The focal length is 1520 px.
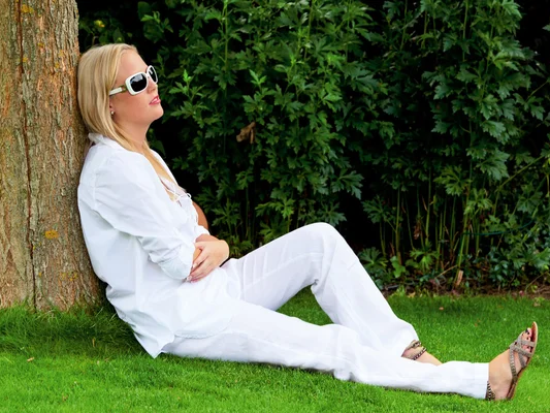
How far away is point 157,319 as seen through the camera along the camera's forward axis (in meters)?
6.45

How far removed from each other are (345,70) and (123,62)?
317 centimetres

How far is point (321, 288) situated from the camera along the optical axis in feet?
22.9

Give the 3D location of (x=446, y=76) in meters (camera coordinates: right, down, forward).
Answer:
(1.10, -0.83, 9.79)

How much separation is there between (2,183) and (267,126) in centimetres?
277

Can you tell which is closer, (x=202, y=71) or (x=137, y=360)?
(x=137, y=360)

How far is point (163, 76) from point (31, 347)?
3624mm

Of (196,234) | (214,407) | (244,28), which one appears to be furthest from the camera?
(244,28)

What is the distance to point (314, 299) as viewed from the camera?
9.83m

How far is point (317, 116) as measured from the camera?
30.5 ft

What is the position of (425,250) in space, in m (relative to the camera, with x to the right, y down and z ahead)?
(1.04, 0.30, 10.50)

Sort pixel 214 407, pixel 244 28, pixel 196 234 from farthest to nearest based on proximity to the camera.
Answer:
1. pixel 244 28
2. pixel 196 234
3. pixel 214 407

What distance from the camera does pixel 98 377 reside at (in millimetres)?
6252

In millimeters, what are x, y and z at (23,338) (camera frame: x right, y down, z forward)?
(-1109, 579, 6702)

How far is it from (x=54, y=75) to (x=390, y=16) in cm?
386

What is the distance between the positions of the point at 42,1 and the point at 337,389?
2164mm

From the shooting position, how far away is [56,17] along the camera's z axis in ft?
22.3

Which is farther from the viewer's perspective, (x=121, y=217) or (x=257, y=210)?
(x=257, y=210)

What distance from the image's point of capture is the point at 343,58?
953 cm

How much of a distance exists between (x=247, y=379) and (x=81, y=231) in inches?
44.5

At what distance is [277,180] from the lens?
962cm

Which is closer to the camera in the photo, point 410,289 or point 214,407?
point 214,407

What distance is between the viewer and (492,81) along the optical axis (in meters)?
9.81
